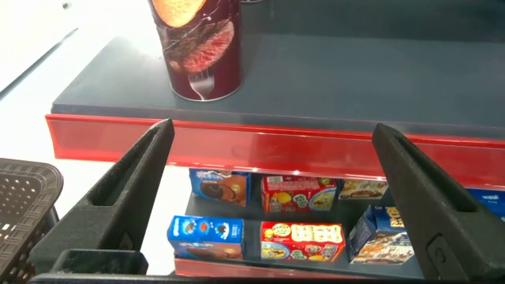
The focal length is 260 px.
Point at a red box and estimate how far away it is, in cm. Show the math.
Location: (293, 241)
Edges: (261, 240), (344, 243)
Size in the image = sqrt((344 - 261)^2 + (243 - 240)^2) = 83 px
Physical size ≈ 15.5 cm
Depth = focal length * physical size / size in the image = 260 * 15.5 / 83 = 48.6 cm
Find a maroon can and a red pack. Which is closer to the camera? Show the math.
Maroon can: pixel (197, 23), depth ≈ 17.8 cm
Red pack: pixel (293, 193), depth ≈ 56.3 cm
Depths: 17.8 < 56.3
Closer to the camera: maroon can
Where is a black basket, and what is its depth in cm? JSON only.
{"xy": [30, 180], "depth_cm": 25.3}
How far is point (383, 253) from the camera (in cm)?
48.3
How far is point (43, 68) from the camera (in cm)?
190.9
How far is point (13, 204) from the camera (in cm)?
28.1
